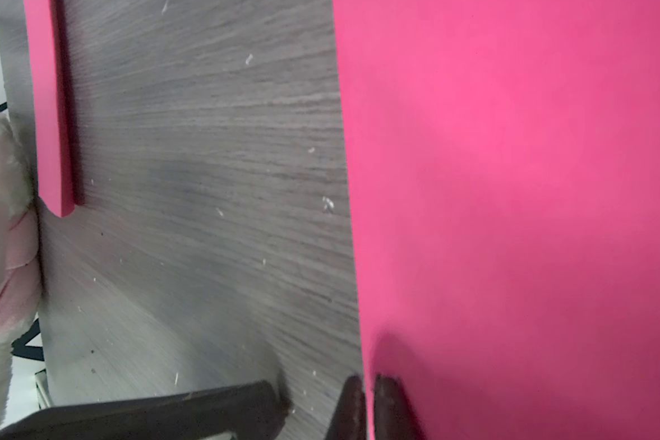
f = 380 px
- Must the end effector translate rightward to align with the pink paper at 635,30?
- yes
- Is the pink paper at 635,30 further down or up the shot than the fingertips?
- up
